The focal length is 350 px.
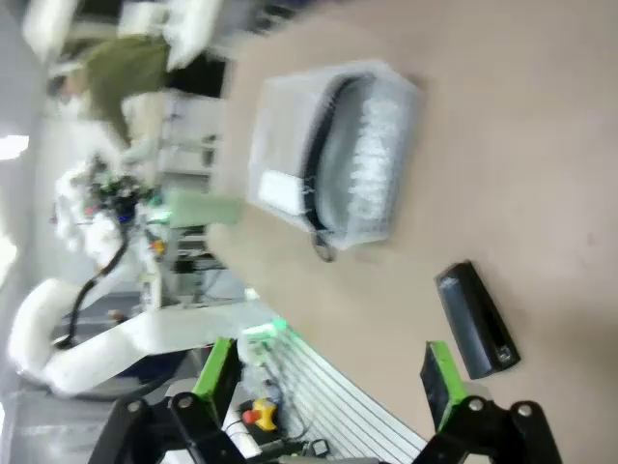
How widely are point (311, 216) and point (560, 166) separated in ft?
0.926

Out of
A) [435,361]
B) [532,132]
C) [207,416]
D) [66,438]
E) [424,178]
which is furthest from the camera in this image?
[66,438]

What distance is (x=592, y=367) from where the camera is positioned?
217mm

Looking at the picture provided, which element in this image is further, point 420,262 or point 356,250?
point 356,250

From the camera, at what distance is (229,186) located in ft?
3.498

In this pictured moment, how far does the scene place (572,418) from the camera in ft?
0.751

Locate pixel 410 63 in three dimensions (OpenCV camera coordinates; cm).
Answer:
(13.9, -23.2, 40.0)

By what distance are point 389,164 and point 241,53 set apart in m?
0.778

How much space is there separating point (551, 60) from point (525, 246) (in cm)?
17.8

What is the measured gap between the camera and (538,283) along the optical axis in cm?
27.2

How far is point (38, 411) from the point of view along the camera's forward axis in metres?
2.516

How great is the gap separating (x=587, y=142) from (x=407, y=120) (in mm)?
214

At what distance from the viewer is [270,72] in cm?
78.1

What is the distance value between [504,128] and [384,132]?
0.425 feet

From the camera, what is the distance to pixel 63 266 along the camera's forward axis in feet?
11.802

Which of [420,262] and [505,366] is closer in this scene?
[505,366]

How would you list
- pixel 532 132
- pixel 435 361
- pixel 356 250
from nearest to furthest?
pixel 435 361, pixel 532 132, pixel 356 250

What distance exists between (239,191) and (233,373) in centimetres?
89.3

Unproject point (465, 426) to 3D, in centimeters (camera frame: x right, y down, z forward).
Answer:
(4.5, 5.1, 8.2)

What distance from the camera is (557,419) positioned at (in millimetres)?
243

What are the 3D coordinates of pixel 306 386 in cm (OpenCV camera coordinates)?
(0.9, 38.5, 89.9)

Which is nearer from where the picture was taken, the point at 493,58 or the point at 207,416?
the point at 207,416

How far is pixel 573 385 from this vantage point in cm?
23.3
